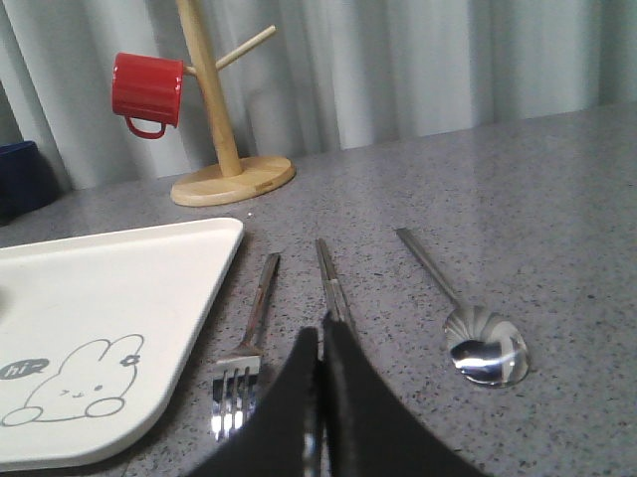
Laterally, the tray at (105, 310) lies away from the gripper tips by 15 cm to the left.
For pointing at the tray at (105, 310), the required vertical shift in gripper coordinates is down.
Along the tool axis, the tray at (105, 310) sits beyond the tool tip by 21 cm.
